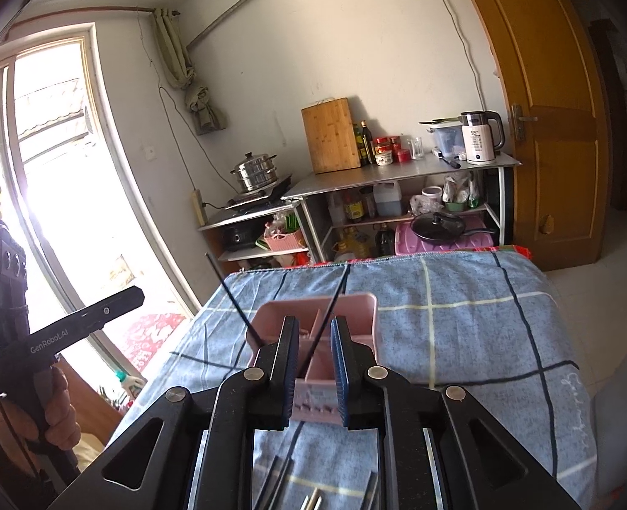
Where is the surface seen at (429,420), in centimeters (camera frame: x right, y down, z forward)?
(3.7, 5.2, 6.2)

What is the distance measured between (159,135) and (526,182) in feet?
6.827

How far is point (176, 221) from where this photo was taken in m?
1.390

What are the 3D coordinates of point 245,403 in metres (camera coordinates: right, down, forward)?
(-0.020, 0.043, 0.064)

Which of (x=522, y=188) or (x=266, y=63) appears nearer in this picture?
(x=522, y=188)

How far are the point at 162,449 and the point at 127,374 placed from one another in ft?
4.859

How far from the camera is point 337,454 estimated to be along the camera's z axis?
0.237 m

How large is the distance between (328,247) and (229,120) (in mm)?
1157

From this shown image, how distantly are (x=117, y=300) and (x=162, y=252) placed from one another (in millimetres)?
1427

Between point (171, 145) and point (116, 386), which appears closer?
point (116, 386)

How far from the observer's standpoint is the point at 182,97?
4.445ft

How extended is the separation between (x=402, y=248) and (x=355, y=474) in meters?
1.207

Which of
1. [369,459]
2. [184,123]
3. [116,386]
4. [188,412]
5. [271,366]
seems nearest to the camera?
[188,412]

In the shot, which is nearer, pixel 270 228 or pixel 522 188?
pixel 522 188

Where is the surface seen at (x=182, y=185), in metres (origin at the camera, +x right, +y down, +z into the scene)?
(-0.824, -0.439, 1.421)

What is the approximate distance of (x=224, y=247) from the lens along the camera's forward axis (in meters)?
1.717

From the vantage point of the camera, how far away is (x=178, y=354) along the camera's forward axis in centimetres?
48.2

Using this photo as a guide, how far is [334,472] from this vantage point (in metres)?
0.216

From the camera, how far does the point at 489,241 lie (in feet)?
3.507

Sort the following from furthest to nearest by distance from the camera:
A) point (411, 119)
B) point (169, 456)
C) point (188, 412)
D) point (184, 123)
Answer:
point (184, 123) → point (411, 119) → point (188, 412) → point (169, 456)

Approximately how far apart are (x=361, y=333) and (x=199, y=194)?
151.0 cm

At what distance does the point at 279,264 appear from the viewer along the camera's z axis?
5.976 feet

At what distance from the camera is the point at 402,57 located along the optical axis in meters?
1.079
